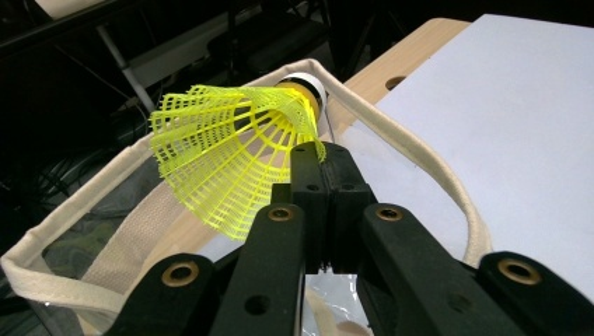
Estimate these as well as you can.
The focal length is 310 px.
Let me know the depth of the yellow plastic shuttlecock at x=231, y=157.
roughly 0.168 m
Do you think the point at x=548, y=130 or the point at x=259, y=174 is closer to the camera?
the point at x=259, y=174
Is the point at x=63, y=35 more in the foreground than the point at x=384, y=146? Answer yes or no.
no
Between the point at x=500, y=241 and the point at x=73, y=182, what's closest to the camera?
the point at x=500, y=241
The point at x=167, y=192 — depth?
roughly 0.201 m
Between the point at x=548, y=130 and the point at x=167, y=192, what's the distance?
roughly 0.428 m
